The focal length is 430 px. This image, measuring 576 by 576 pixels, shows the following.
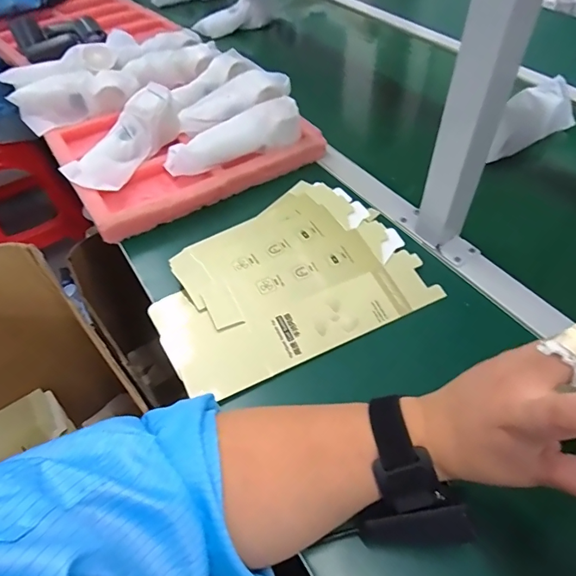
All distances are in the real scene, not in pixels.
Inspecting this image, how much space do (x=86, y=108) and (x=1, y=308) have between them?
0.45 m

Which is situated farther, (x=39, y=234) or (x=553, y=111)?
(x=39, y=234)

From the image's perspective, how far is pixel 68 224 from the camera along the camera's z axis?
137.9cm

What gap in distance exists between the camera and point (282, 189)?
0.59 m

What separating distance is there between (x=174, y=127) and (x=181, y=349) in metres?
0.35

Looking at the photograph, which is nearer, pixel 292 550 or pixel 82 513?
pixel 82 513

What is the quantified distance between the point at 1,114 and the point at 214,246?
3.384ft

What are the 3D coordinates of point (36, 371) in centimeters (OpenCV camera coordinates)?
(-57.1, 19.0, 97.1)

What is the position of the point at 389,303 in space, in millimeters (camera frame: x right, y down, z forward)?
(106, 16, 446)

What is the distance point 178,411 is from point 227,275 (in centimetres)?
17.3

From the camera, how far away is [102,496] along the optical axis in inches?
9.63

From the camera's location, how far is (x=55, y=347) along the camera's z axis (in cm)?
96.6

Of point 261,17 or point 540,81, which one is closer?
point 540,81

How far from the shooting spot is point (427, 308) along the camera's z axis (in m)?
0.45

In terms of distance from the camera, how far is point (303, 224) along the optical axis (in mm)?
495

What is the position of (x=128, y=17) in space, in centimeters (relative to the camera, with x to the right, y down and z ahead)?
(-35.3, -60.0, 94.6)

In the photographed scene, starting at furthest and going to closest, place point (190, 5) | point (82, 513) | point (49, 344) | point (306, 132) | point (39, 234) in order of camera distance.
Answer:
1. point (39, 234)
2. point (190, 5)
3. point (49, 344)
4. point (306, 132)
5. point (82, 513)

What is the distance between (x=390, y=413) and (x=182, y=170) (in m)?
0.42

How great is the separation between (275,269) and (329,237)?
3.00 inches

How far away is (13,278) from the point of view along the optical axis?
819 mm

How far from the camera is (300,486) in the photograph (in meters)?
0.27

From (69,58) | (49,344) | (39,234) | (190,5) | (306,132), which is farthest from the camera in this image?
(39,234)

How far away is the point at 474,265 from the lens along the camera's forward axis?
48.4cm
